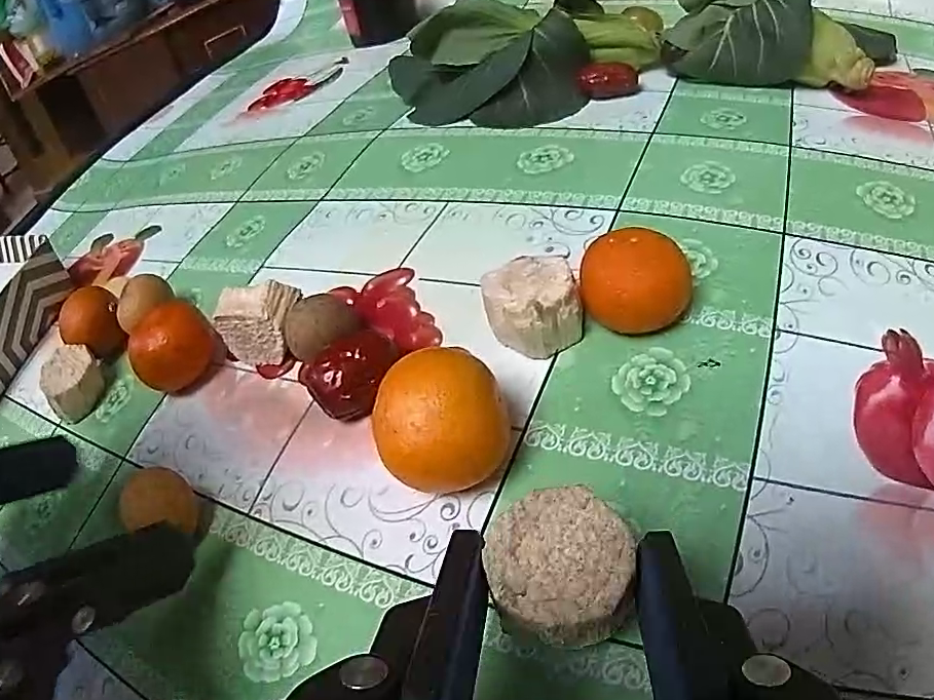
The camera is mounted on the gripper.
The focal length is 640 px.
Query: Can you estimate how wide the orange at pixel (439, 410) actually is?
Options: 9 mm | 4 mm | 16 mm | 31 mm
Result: 31 mm
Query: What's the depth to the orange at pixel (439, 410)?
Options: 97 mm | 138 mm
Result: 138 mm
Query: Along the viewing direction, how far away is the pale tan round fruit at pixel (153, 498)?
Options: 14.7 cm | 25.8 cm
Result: 14.7 cm
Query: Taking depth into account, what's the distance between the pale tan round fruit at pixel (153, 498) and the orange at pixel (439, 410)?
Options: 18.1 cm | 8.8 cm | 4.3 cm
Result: 8.8 cm
